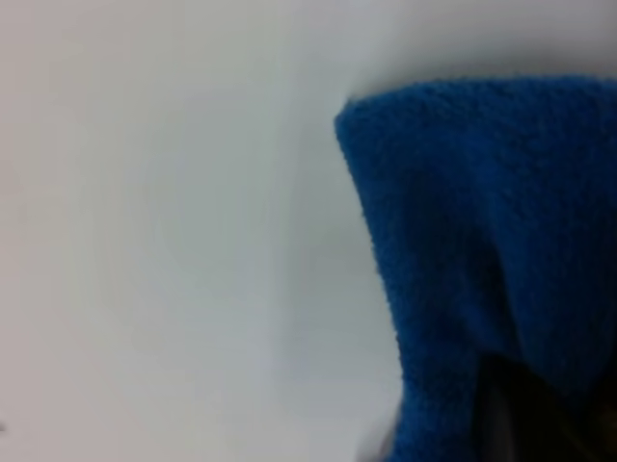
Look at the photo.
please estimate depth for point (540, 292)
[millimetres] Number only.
121
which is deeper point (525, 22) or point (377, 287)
point (377, 287)
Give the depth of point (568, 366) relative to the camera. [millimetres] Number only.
120
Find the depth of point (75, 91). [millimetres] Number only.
134
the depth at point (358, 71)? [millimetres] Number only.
119
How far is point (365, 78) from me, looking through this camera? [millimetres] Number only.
119
